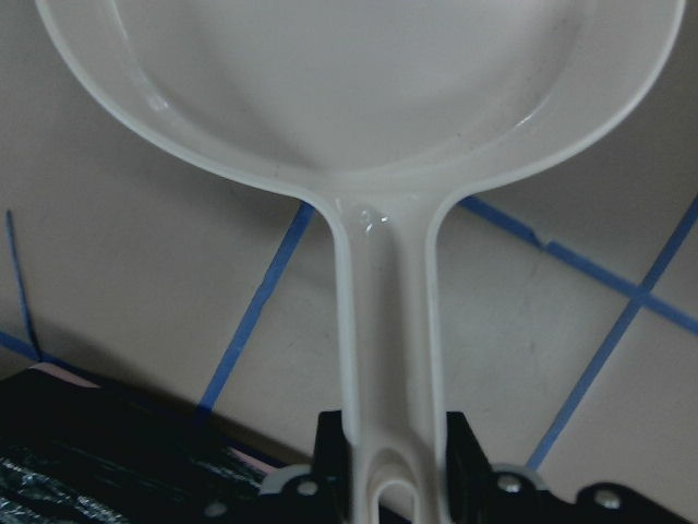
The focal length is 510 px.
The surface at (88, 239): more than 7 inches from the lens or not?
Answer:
Yes
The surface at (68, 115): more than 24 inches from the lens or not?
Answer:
No
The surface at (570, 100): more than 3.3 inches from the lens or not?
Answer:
Yes
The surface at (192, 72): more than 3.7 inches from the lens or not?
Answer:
Yes
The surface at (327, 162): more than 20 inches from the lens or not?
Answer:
No
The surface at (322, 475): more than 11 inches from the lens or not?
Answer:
No
